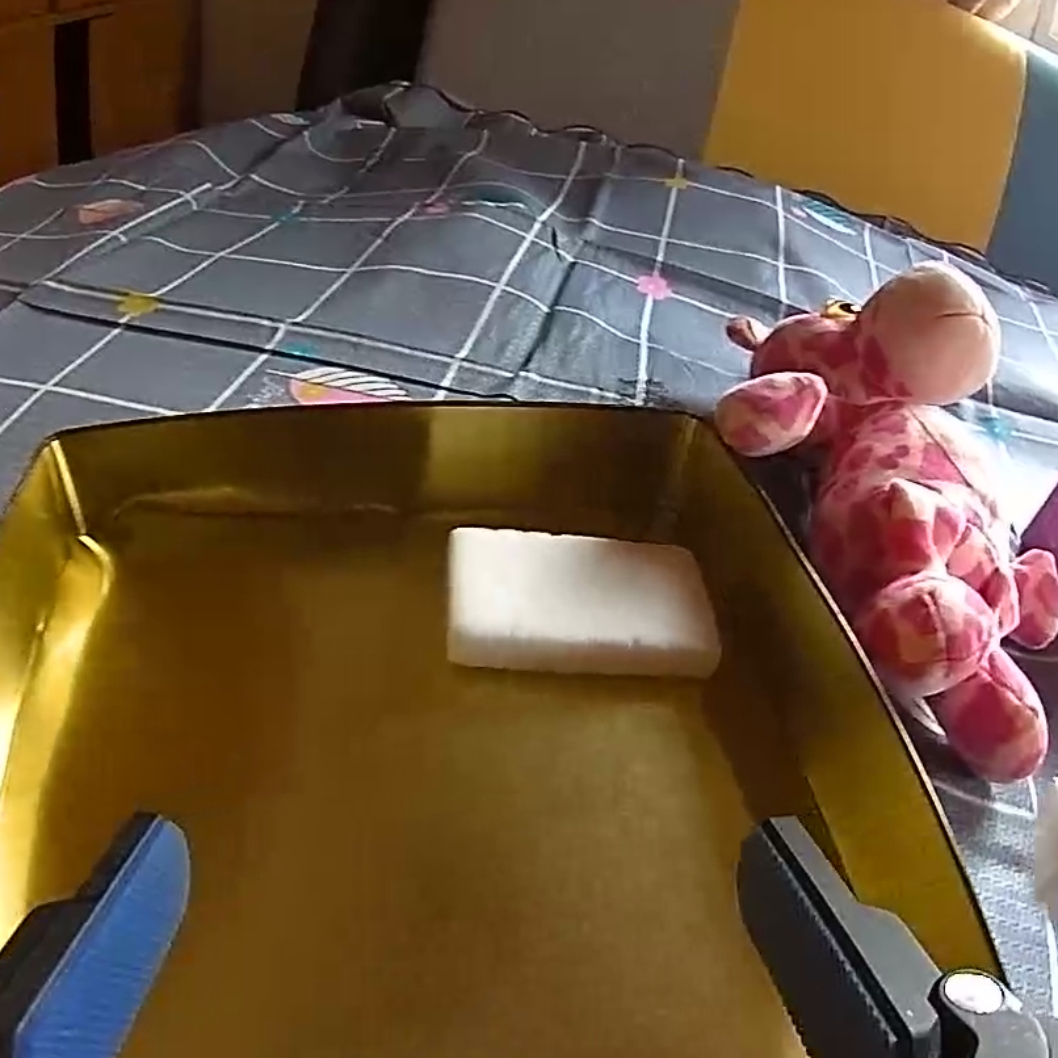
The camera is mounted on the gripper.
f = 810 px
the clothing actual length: no clothing visible
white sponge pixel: column 580, row 599
